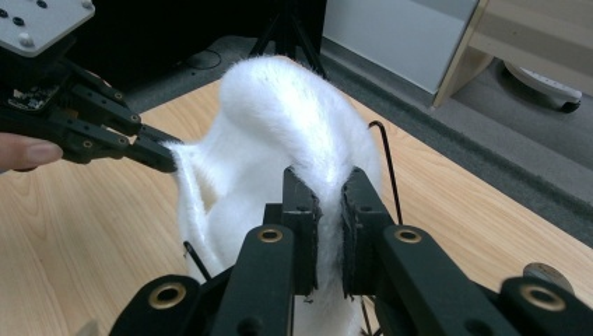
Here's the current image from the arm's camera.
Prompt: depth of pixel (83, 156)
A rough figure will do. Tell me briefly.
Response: 21 cm from the camera.

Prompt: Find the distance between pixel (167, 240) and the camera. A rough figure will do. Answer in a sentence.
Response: It's roughly 35 cm from the lens.

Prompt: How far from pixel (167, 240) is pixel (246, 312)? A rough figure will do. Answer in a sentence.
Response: I'd say 34 cm.

